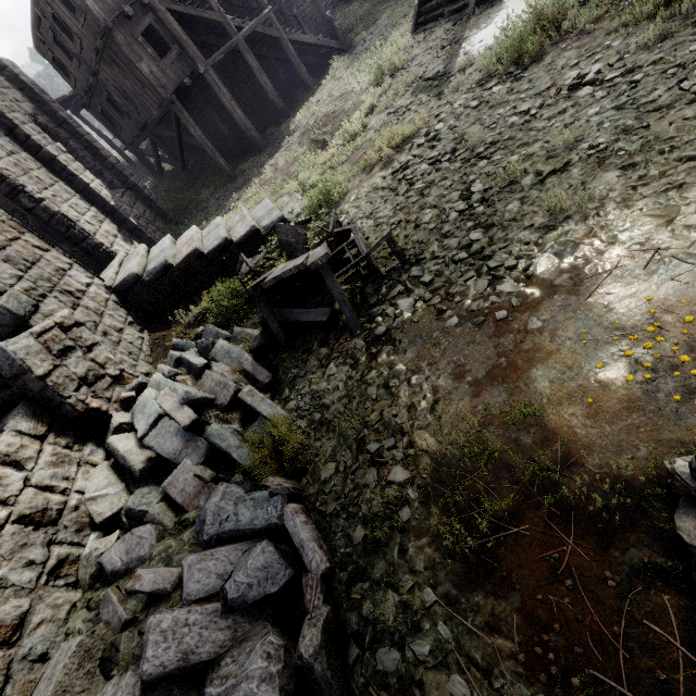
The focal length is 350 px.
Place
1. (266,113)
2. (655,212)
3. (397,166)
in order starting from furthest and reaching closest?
1. (266,113)
2. (397,166)
3. (655,212)

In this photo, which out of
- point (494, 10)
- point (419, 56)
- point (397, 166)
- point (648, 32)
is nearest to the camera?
point (648, 32)

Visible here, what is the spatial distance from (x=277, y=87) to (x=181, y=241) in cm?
1569

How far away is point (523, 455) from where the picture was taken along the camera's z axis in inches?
112

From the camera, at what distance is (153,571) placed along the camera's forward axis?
3.48 m

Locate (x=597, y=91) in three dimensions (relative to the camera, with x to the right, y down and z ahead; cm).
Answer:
(361, -370, 503)

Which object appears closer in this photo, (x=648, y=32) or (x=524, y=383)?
(x=524, y=383)

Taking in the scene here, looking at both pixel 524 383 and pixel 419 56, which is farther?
pixel 419 56

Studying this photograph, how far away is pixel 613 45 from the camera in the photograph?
5.46 meters

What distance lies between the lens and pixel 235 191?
52.4 feet

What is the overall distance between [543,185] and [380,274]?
241 centimetres

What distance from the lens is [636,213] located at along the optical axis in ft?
11.6

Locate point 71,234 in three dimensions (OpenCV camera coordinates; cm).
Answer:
(-737, -303, 927)

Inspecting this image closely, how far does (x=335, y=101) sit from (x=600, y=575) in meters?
17.1

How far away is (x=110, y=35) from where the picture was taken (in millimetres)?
13820

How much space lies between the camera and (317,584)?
298cm

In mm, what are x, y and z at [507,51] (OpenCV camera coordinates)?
(3232, -6011, 7059)

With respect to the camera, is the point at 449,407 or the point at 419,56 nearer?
the point at 449,407

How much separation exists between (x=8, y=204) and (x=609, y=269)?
39.9 ft

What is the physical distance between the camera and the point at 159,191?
2234 centimetres

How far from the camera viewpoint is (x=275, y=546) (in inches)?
128

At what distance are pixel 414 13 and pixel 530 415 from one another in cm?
1689

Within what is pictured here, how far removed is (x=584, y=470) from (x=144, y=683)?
378 cm
